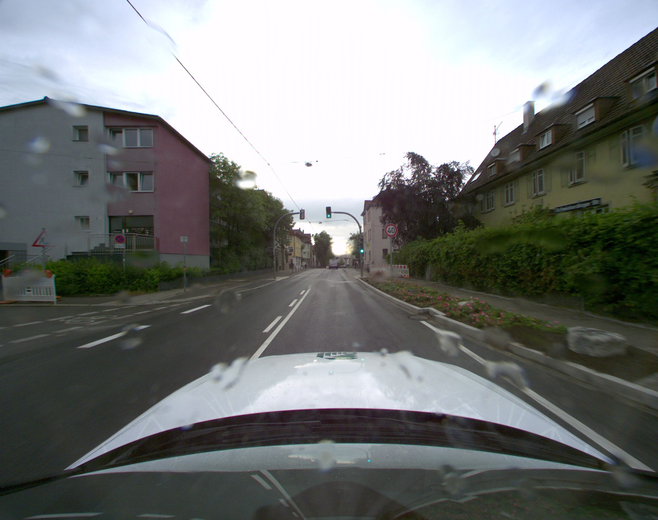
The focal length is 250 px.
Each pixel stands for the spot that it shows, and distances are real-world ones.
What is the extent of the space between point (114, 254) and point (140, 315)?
6.82 meters

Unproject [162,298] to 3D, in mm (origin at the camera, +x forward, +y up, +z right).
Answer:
(11177, -1780, -7787)

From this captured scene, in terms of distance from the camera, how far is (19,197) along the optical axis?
14.6 m

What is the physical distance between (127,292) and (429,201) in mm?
21758

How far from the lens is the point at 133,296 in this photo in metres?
11.6

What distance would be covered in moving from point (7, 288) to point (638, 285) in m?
19.6

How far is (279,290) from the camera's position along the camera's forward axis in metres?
13.0

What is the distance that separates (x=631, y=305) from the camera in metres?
5.32

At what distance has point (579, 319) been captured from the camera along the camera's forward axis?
17.3 ft

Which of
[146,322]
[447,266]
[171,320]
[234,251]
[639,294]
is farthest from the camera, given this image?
[234,251]

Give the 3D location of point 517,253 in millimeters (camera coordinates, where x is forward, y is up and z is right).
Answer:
(7998, 155, 5978)

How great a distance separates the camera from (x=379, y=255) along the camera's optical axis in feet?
128

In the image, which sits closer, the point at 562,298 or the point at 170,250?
the point at 562,298

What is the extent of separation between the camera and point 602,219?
519 cm

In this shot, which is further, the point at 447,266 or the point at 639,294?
the point at 447,266

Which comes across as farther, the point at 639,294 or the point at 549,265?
the point at 549,265

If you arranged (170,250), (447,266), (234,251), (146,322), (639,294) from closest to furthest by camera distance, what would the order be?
(639,294) < (146,322) < (447,266) < (170,250) < (234,251)

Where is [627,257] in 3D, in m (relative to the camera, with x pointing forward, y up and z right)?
(5.05, 0.02, 6.04)

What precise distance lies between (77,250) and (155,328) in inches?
560

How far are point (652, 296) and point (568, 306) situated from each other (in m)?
2.11

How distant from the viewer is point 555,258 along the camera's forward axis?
267 inches

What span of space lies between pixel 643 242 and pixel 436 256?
8970 mm

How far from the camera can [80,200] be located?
48.0 ft
